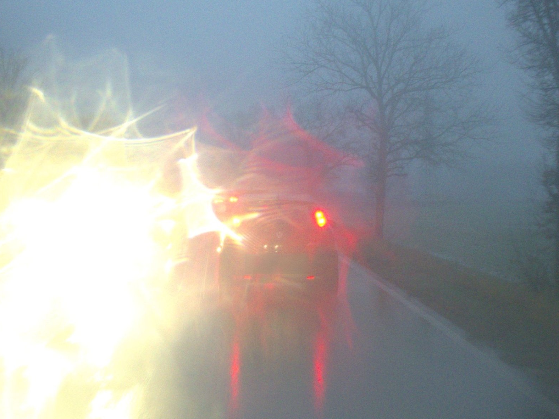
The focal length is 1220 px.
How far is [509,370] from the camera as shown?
410 inches

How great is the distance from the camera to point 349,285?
15785 mm

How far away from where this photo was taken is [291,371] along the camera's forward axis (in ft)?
52.0

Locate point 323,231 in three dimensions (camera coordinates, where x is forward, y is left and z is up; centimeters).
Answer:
(1597, -58, -28)

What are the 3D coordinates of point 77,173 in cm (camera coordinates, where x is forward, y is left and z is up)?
(2544, 424, 74)

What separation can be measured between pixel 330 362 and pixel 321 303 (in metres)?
0.77

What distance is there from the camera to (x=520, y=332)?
1246cm

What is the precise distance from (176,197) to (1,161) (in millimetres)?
9781

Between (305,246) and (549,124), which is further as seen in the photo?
(549,124)

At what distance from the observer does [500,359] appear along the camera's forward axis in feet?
36.6

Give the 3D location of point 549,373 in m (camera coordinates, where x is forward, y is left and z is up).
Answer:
(10.28, -2.28, -1.38)

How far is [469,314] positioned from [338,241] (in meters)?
2.08

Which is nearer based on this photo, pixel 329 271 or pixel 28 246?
pixel 329 271

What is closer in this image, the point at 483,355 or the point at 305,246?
the point at 483,355

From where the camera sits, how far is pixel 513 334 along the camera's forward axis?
12.6m

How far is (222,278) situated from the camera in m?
16.0

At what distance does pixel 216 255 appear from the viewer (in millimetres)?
15783

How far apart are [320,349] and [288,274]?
3.48 ft

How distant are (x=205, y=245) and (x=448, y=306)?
3.38m

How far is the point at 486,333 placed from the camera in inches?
495

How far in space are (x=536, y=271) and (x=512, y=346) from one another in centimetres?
1291

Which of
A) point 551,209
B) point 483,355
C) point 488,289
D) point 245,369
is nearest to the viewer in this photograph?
point 483,355

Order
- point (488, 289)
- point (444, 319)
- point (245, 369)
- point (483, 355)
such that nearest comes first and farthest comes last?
point (483, 355) < point (444, 319) < point (245, 369) < point (488, 289)
